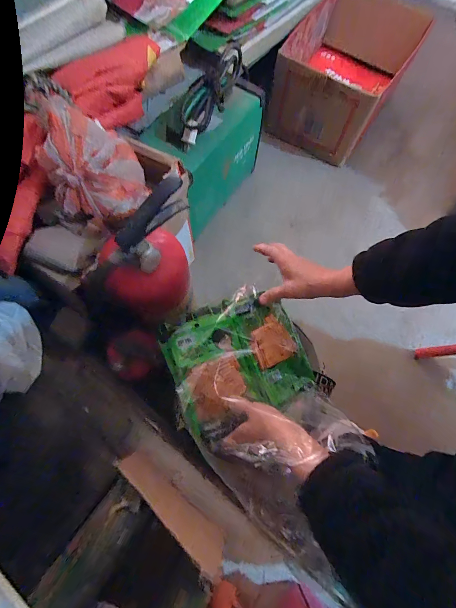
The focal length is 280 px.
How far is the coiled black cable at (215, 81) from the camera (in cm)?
61.6
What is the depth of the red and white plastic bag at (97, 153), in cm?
42.8
